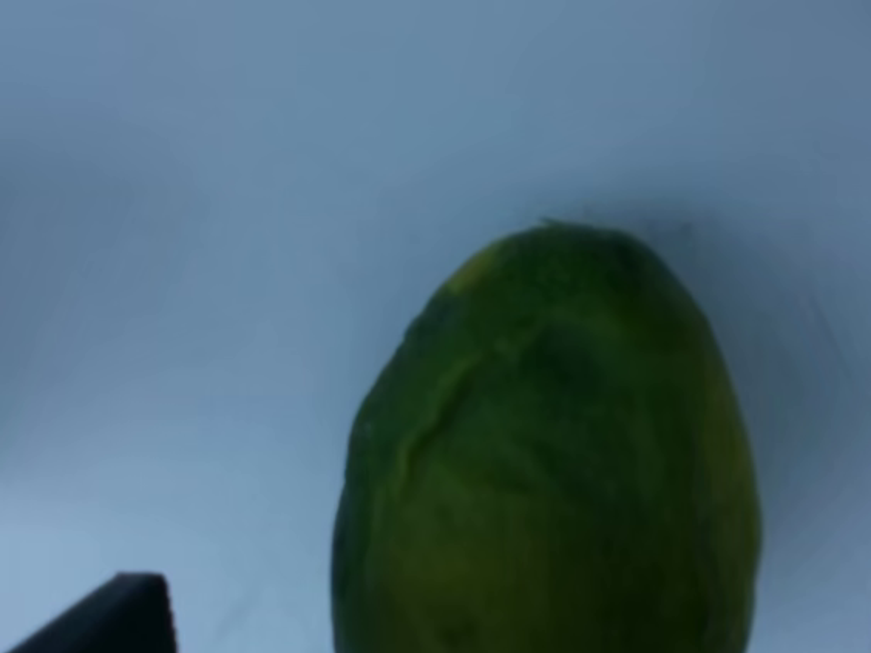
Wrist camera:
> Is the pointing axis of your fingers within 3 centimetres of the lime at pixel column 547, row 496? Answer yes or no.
Yes.
